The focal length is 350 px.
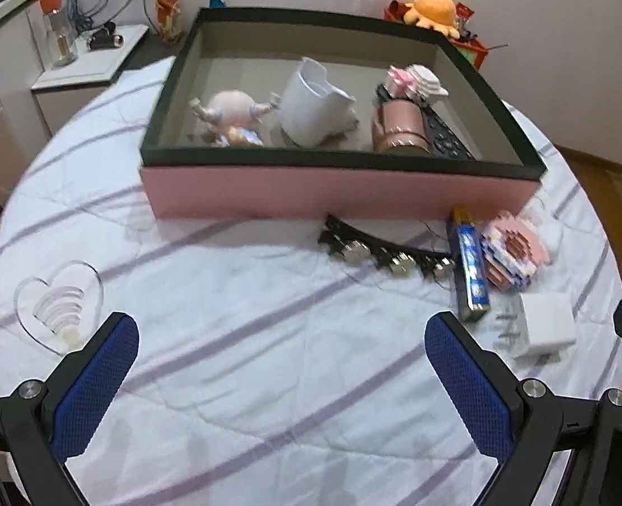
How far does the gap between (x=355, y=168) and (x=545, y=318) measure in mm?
160

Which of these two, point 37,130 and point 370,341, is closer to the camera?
point 370,341

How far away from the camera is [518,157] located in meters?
0.240

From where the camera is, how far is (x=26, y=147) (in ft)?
2.440

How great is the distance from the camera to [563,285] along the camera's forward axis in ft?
0.745

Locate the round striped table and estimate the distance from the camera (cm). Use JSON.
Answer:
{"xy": [265, 385], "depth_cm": 16.7}

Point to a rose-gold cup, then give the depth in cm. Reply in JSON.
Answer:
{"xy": [399, 127], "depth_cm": 22.4}

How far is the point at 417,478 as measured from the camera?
0.148 meters

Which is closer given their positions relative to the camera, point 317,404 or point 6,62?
point 317,404

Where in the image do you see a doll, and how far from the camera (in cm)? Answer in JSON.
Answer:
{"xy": [231, 115], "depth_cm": 22.2}

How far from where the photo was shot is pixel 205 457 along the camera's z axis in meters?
0.141

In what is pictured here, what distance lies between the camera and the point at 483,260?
0.208m

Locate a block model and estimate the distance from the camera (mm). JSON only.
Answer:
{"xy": [416, 82], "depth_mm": 272}

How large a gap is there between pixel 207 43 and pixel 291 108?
0.563 ft

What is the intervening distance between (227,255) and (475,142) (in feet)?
0.829

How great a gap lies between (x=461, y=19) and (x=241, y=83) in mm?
1099

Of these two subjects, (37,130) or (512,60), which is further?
(512,60)

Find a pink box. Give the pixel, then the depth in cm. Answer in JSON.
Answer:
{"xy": [343, 194], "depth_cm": 21.2}

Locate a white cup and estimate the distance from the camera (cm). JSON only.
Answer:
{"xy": [315, 104], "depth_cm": 22.3}

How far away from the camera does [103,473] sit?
124 mm

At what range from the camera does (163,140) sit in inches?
8.07

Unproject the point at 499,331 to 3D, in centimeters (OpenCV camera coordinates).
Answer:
(12.5, 5.4, 20.1)

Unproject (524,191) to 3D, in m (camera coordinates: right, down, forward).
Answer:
(0.166, -0.042, 0.227)
